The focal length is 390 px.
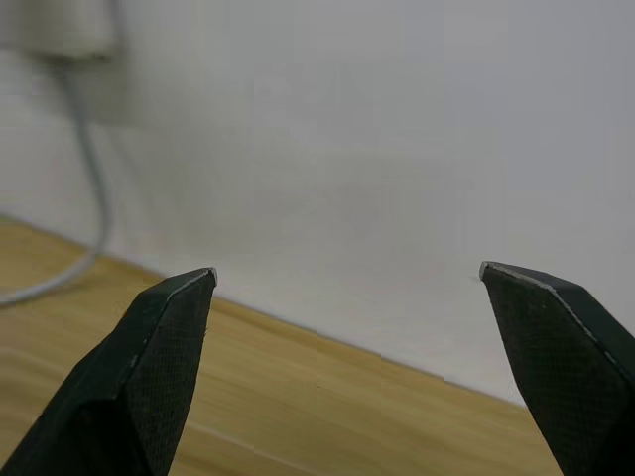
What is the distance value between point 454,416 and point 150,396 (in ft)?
0.874

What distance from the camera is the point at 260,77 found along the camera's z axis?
0.652ft

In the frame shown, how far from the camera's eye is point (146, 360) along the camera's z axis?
2.52 inches

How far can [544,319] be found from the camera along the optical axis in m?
0.076

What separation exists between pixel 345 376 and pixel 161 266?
16.5 centimetres

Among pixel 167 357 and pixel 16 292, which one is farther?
pixel 16 292

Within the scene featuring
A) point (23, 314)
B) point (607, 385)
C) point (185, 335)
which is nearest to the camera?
point (607, 385)

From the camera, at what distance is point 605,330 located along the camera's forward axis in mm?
65

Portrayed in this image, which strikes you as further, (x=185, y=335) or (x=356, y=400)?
(x=356, y=400)

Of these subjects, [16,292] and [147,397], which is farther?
[16,292]

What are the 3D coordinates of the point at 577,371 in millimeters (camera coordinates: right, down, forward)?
(45, 23, 66)

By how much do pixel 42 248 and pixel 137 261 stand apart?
8.1cm

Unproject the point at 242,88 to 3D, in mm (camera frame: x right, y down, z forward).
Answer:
(-39, -80, 204)

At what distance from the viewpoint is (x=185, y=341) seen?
80mm

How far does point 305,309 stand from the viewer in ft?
0.991

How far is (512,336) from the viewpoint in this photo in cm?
8.8

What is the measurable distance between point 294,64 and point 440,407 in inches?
9.78

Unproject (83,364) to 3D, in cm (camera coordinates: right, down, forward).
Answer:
(-3.9, 2.1, 6.5)

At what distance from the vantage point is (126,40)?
202mm

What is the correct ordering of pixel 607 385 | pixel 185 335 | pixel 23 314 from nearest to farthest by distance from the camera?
pixel 607 385 → pixel 185 335 → pixel 23 314

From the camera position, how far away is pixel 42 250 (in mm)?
309

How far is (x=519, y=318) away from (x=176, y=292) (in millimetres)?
74

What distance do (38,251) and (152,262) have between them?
0.095 metres
